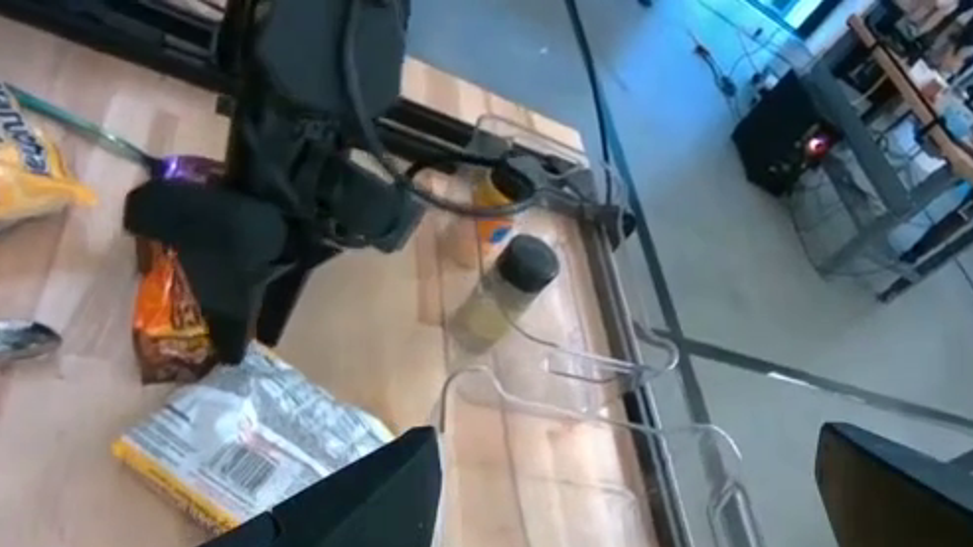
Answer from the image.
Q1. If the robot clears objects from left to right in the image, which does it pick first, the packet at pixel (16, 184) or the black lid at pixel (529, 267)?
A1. The packet

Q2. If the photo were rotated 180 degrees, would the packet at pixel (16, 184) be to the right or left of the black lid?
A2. Right

